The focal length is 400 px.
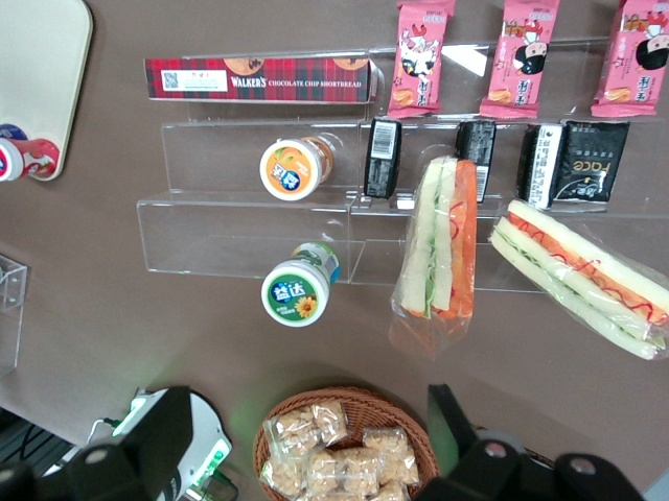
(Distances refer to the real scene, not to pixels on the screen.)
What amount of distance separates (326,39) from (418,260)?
0.329 meters

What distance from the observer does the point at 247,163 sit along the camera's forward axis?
0.543 meters

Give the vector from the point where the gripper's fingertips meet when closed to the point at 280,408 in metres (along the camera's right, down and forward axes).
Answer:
(-0.076, 0.179, 0.436)

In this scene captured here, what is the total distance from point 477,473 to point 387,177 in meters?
0.317

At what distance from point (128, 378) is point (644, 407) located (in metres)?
0.809

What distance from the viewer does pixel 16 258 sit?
0.668 m

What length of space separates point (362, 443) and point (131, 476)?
0.589m

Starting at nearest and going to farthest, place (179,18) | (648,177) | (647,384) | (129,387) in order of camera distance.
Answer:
(648,177), (179,18), (647,384), (129,387)

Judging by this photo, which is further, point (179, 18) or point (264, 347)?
point (264, 347)

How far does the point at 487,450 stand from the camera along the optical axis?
0.096 metres

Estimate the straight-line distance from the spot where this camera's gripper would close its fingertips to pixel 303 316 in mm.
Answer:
184

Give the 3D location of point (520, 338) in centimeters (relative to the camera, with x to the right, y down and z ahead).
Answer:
(25.2, 12.2, 55.8)

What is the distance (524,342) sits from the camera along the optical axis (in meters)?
0.558

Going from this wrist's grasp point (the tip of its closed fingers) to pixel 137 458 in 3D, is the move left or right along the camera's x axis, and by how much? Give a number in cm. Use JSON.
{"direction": "left", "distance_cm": 4.3}

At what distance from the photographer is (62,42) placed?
54.2 cm

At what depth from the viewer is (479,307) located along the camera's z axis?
0.555 m

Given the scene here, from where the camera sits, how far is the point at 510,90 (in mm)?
409

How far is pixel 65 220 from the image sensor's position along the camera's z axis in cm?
62.9

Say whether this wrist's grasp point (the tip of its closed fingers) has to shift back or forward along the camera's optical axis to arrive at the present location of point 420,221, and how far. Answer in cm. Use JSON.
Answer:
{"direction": "forward", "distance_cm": 17.2}

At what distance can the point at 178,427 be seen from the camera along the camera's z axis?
0.419ft

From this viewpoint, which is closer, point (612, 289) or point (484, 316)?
point (612, 289)

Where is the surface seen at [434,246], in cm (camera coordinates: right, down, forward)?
(7.4, -0.3, 31.5)

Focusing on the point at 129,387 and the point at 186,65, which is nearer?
the point at 186,65

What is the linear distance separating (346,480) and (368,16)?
0.620 metres

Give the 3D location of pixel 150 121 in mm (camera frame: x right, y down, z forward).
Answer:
(-263, -181, 558)

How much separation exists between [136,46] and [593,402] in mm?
797

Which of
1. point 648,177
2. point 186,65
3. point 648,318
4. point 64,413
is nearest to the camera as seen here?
point 648,318
